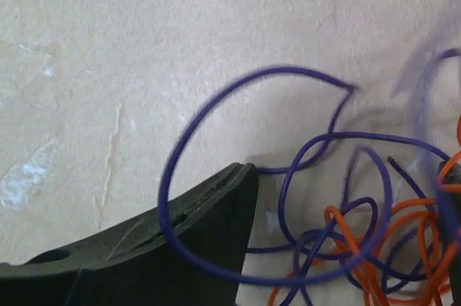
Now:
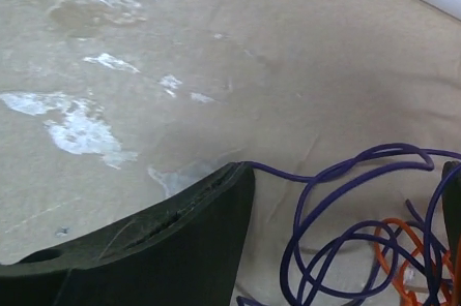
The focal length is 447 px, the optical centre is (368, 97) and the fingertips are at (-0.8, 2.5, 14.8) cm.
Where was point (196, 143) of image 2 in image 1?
[9, 147]
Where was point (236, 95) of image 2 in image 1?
[28, 91]
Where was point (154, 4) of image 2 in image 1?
out of view
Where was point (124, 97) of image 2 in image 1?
out of view
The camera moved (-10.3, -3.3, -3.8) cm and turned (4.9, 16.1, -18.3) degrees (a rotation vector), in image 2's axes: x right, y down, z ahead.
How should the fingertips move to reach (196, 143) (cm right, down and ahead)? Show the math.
Same point in image 1: (9, 147)
Lens distortion: small
Without the rotation = (9, 147) rotated by (-4.9, -16.1, 18.3) degrees = (-271, 28)
Shift in x = -271 - 196 = -467 px
Pixels from centre = -271 - 368 = -639 px
Depth = (focal length · move right - pixels from centre · move ahead) / shift = (447 · (-10.3) - (-639) · (-3.8)) / (-467) = (-4604.1 - 2428.2) / (-467) = -7032.3 / (-467) = 15.1 cm
Right of the camera = (x - centre x) · depth / focal length = (196 - 368) · 15.1 / 447 = -5.8 cm
Down from the camera = (y - centre y) · depth / focal length = (143 - 97) · 15.1 / 447 = 1.6 cm
Offset = (right, down, depth) - fingertips = (-5.8, 1.6, 15.1) - (-0.8, 2.5, 14.8) = (-5.0, -0.9, 0.3) cm
Between the fingers? no
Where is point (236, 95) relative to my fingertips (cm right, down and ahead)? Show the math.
Same point in image 1: (28, 91)
Lens distortion: small
Without the rotation = (28, 91) rotated by (-4.9, -16.1, 18.3) degrees = (-203, -31)
Shift in x = -203 - 236 = -439 px
Pixels from centre = -203 - 368 = -571 px
Depth = (focal length · move right - pixels from centre · move ahead) / shift = (447 · (-10.3) - (-571) · (-3.8)) / (-439) = (-4604.1 - 2169.8) / (-439) = -6773.9 / (-439) = 15.4 cm
Right of the camera = (x - centre x) · depth / focal length = (236 - 368) · 15.4 / 447 = -4.5 cm
Down from the camera = (y - centre y) · depth / focal length = (95 - 97) · 15.4 / 447 = -0.1 cm
Offset = (right, down, depth) - fingertips = (-4.5, -0.1, 15.4) - (-0.8, 2.5, 14.8) = (-3.7, -2.6, 0.6) cm
Between the fingers? no
